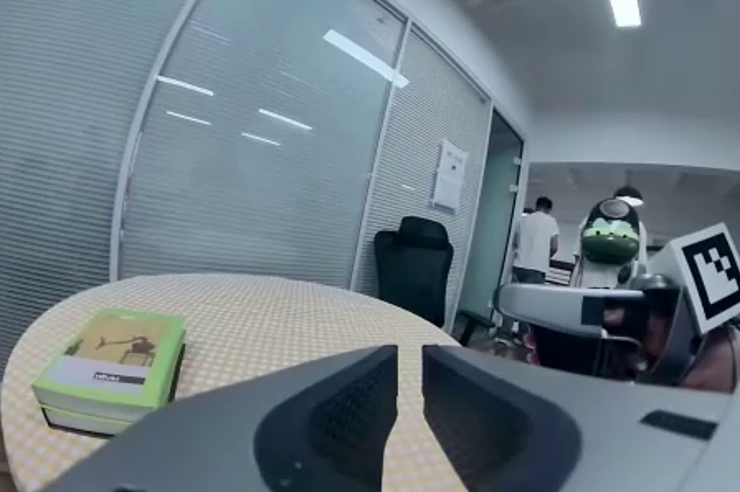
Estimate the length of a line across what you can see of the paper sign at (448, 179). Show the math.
Physical span ≈ 47.1 cm
Edge pixels: (444, 207), (455, 145)
Span in pixels = √((455 − 444)² + (207 − 145)²) = 63 px
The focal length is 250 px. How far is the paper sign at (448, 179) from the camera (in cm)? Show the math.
Distance = focal length × physical span ÷ span in pixels = 250 × 47.1 ÷ 63 = 186.9 cm
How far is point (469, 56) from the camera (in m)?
1.816
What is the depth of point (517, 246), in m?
2.743
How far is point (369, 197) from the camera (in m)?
1.339
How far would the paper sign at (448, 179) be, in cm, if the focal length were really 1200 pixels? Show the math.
Distance = focal length × physical span ÷ span in pixels = 1200 × 47.1 ÷ 63 = 897.1 cm
